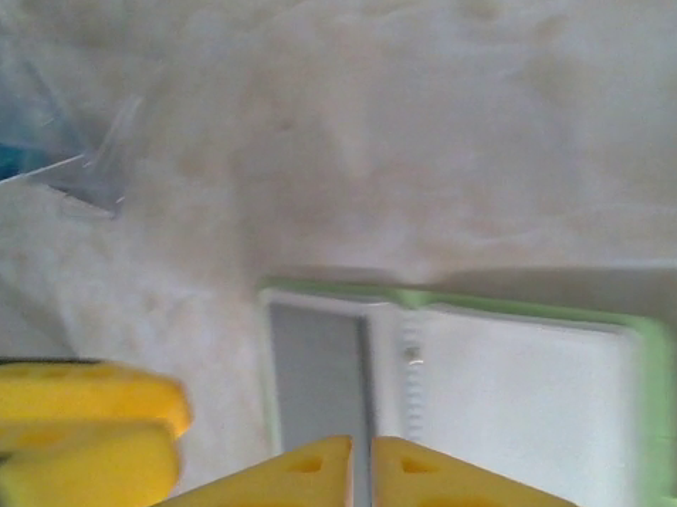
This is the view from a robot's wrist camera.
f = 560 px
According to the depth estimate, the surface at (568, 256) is fourteen centimetres from the camera.
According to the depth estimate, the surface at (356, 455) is twenty-one centimetres from the camera.
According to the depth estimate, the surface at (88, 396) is sixteen centimetres from the camera.
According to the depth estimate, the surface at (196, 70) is twenty-five centimetres from the camera.
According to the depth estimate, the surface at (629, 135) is thirteen centimetres from the camera.
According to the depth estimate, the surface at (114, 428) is thirteen centimetres from the camera.
